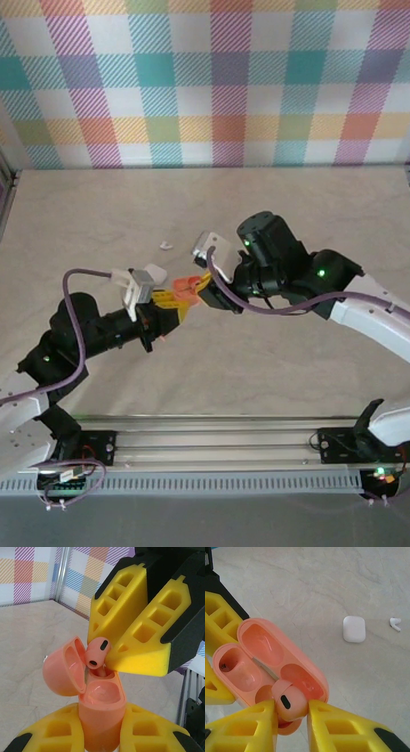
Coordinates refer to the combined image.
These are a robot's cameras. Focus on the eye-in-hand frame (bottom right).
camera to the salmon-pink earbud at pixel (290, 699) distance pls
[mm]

85 mm

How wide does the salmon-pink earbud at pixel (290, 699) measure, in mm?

14 mm

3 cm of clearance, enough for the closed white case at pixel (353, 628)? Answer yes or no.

No

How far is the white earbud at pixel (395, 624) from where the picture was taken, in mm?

387 mm

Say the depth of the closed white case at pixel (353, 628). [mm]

376 mm

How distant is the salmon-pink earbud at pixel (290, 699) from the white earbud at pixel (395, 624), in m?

0.384 m

